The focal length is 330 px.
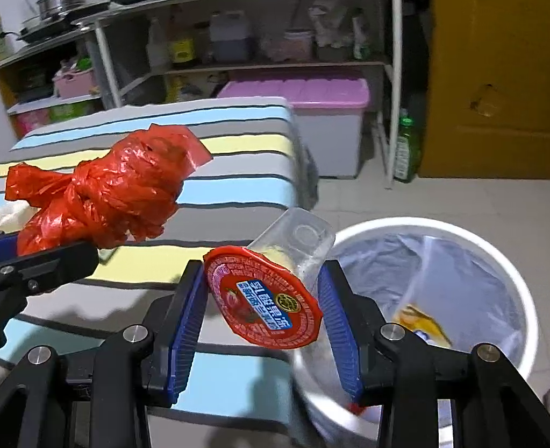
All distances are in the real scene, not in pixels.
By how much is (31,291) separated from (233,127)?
0.399m

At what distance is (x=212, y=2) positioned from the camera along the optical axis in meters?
1.122

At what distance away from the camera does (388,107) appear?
128.2 cm

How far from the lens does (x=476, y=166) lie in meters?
1.110

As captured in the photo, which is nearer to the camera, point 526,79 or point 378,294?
point 378,294

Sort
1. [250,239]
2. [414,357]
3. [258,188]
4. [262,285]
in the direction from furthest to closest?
[258,188], [250,239], [262,285], [414,357]

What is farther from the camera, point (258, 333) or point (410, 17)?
point (410, 17)

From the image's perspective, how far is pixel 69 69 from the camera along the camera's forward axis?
3.347ft

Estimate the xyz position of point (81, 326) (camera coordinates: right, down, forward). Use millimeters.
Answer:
(-156, 89, 230)

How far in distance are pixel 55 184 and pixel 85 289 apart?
6.16 inches

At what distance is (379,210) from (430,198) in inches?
8.31

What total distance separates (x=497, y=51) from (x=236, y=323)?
1192mm

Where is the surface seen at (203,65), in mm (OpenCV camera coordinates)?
(-298, -659, 1250)

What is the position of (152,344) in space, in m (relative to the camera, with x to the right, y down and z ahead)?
(-0.031, 0.032, 0.078)

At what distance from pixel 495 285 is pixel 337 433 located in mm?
220

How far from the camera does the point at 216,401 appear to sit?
187 millimetres

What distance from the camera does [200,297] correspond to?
0.108 meters

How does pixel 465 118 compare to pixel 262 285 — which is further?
pixel 465 118

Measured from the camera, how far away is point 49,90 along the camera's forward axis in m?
1.159

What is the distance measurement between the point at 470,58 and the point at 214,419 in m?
1.164

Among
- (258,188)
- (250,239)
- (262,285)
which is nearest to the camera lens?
(262,285)

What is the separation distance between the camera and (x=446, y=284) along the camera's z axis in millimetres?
351

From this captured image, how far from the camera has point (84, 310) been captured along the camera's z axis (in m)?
0.243
